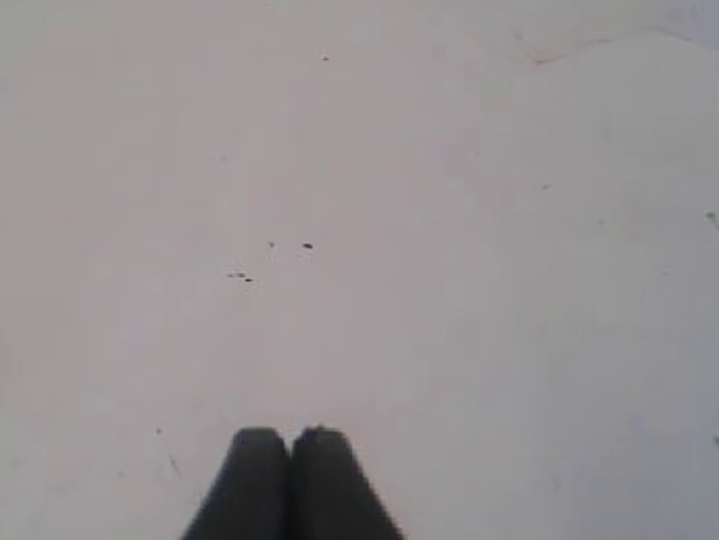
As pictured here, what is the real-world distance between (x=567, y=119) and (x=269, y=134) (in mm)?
102

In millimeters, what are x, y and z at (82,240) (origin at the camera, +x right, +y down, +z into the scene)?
(-94, -10, 343)

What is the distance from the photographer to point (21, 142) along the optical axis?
0.39m

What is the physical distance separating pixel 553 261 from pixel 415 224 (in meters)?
0.04

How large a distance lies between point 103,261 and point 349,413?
0.11m

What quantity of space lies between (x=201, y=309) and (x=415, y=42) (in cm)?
13.9

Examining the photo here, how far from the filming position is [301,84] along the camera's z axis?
381mm

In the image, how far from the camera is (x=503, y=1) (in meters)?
0.39

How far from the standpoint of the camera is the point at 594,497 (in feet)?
0.83

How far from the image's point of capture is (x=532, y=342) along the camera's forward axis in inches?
11.24

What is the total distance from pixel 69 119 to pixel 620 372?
0.755ft

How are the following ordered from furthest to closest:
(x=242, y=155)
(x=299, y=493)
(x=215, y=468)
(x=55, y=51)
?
(x=55, y=51) → (x=242, y=155) → (x=215, y=468) → (x=299, y=493)

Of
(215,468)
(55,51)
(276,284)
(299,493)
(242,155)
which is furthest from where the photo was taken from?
(55,51)

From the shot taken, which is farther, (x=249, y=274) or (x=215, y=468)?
(x=249, y=274)

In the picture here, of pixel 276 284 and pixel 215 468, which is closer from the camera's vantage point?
pixel 215 468

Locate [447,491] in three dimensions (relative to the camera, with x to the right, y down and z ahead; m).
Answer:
(0.021, 0.055, 0.259)

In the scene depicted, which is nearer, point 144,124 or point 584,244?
point 584,244

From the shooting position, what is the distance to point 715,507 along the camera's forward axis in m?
0.25

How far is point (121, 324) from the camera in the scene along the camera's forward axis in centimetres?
31.4

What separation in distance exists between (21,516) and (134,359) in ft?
0.18

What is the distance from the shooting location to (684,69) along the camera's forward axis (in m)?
0.34

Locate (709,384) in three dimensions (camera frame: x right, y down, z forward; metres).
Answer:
(0.087, 0.029, 0.269)

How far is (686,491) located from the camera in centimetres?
25.1
